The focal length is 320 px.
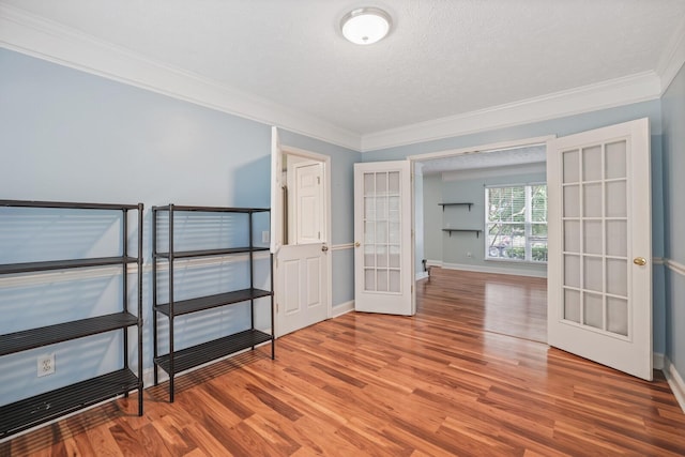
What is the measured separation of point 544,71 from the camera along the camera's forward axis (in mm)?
2652

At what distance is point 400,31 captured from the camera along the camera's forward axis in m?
2.07

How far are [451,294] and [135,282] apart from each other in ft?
15.5

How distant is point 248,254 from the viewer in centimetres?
315

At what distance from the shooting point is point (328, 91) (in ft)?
9.94

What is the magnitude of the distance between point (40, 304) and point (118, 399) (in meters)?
0.85

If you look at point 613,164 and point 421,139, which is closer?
point 613,164

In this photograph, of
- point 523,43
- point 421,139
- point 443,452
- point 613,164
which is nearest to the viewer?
point 443,452

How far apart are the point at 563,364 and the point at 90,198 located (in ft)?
13.0

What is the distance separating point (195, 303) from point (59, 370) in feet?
2.88

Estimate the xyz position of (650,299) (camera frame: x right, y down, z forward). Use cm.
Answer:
(240, 55, 246)

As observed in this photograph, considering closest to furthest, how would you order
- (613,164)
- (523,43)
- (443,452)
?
(443,452)
(523,43)
(613,164)

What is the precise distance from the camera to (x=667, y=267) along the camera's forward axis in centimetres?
258

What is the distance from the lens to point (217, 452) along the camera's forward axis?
175cm

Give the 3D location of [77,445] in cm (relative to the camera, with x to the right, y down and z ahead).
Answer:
(-152, 124, 181)

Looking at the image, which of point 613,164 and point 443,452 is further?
point 613,164

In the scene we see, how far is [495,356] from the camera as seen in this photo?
2926 mm

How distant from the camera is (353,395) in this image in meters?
2.30

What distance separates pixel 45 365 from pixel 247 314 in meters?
1.49

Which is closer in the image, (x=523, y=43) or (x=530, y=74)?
(x=523, y=43)

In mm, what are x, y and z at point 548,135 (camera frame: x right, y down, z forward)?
(2110, -954, 3229)

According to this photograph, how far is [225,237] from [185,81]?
1362mm

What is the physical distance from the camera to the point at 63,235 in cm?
206
